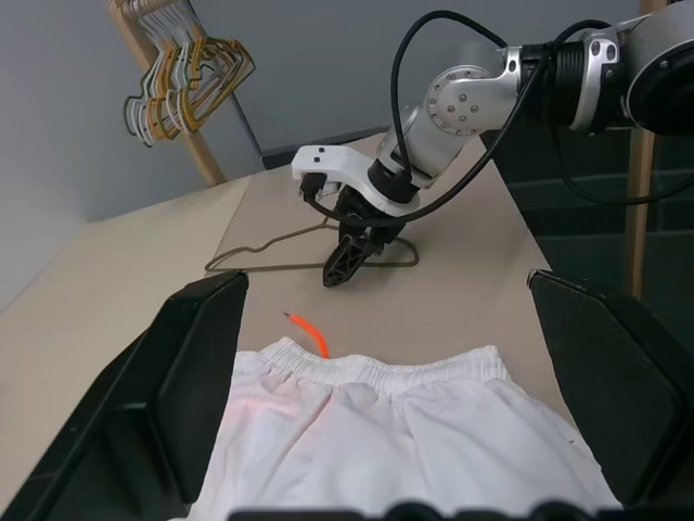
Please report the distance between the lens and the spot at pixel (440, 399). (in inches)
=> Roughly 10.9 in
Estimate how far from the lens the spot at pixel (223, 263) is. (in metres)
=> Roughly 0.555 m
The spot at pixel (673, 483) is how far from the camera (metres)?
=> Roughly 0.062 m
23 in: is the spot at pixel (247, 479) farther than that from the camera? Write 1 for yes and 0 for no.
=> 0
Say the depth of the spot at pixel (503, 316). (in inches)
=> Roughly 13.2 in
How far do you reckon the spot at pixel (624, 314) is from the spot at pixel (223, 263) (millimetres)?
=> Roughly 526 mm
